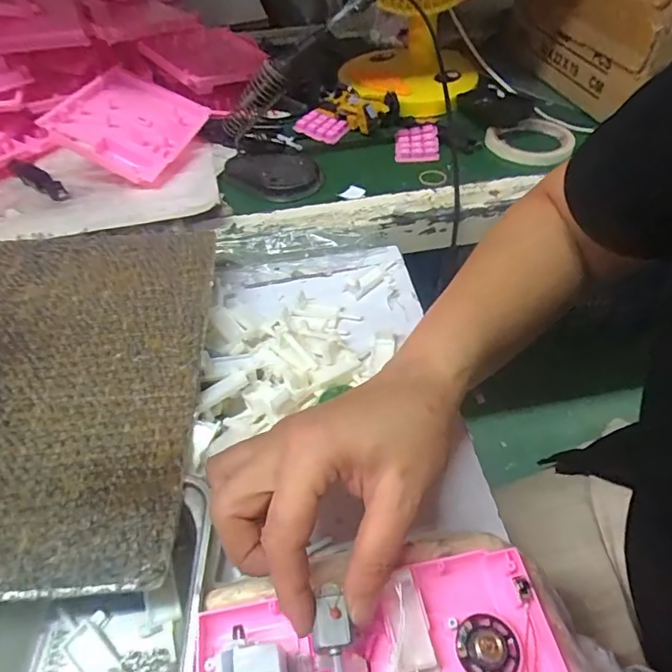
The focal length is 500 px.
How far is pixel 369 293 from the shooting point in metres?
0.440

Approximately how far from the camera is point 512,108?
63.5 cm

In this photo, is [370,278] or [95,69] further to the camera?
[95,69]

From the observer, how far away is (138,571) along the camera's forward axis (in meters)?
0.251

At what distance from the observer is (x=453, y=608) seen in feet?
0.807

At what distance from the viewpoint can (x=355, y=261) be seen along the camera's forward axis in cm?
47.0

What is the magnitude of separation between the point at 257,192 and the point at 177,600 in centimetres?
40.2

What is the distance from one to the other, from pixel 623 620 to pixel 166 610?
27.7 centimetres

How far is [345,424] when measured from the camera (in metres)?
0.226

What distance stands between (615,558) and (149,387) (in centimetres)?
33.5

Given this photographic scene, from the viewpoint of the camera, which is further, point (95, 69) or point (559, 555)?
point (95, 69)

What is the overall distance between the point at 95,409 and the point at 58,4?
0.551m

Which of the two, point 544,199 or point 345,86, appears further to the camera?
point 345,86

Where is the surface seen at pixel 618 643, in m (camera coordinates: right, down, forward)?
(0.173, 0.189, 0.305)

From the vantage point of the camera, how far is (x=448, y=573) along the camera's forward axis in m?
0.257

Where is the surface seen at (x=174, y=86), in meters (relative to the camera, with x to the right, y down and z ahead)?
(-0.210, -0.325, 0.647)

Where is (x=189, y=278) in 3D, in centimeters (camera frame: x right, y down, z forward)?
(-11.8, -4.6, 39.9)

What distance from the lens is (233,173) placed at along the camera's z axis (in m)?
0.573

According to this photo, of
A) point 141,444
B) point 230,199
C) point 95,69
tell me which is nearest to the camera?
point 141,444

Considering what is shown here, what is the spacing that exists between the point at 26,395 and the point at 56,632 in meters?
0.145

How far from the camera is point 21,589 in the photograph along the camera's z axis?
246 mm

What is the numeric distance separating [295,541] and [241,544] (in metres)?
0.034

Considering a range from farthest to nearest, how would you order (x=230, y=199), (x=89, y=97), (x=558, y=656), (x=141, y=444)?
(x=89, y=97) > (x=230, y=199) > (x=141, y=444) > (x=558, y=656)
